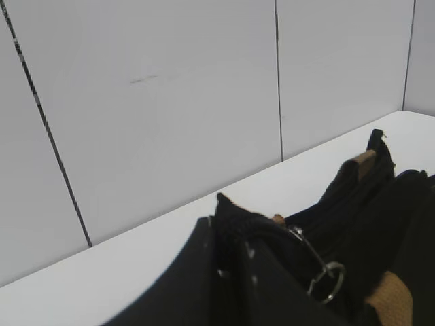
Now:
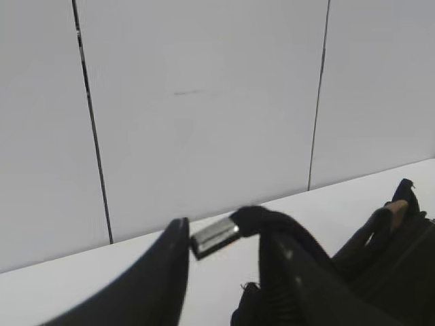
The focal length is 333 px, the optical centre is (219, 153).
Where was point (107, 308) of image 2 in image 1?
on the gripper
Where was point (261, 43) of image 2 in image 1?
[210, 17]
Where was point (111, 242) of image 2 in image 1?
[90, 246]
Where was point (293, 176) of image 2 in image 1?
[266, 148]
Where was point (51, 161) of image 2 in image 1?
[9, 174]
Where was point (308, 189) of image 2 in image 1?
[282, 159]
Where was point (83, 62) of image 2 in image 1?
[23, 63]
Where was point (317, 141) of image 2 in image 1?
[284, 110]
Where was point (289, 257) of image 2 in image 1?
on the gripper
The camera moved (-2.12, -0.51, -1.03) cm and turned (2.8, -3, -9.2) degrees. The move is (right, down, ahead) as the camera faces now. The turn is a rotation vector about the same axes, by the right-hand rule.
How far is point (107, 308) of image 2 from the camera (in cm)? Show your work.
Match in image 1: it moves with the camera, so can't triangulate
Depth ≈ 6.6 cm
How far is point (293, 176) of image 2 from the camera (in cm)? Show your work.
Match in image 1: (266, 148)
Lens distortion: small
Without the rotation = (266, 148) rotated by (-2.8, 3, 9.2) degrees = (283, 173)
Disparity in x = 283 - 293 = -10 px
Pixels from centre = 283 - 219 = 64 px
Depth = (focal length · move right - pixels from centre · move ahead) / disparity = (333 · (-2.12) - 64 · (-1.03)) / (-10) = (-705.96 - (-65.92)) / (-10) = -640.04 / (-10) = 64.0 cm
